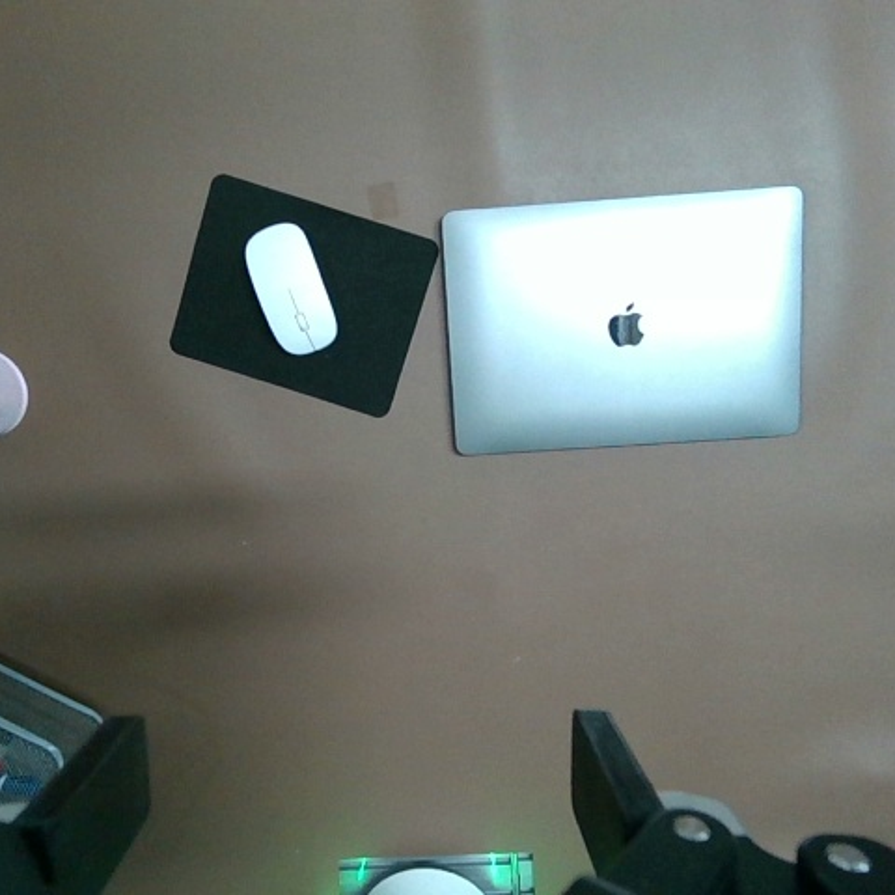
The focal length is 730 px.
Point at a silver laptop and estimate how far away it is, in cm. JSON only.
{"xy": [616, 321], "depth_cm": 62.1}
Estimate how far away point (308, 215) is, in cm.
62.3
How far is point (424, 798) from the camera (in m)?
0.712
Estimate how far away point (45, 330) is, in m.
0.652
